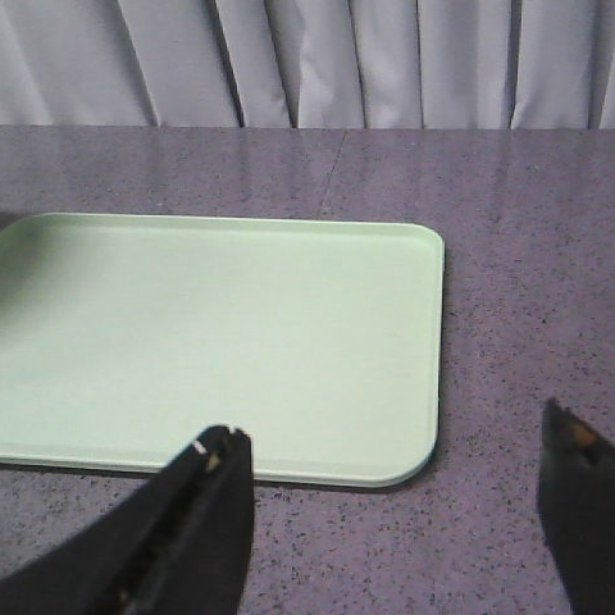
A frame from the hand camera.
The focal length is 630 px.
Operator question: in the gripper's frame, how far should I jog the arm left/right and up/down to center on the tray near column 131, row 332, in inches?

Left 7.0 in; down 4.3 in

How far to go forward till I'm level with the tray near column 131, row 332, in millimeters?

About 302 mm

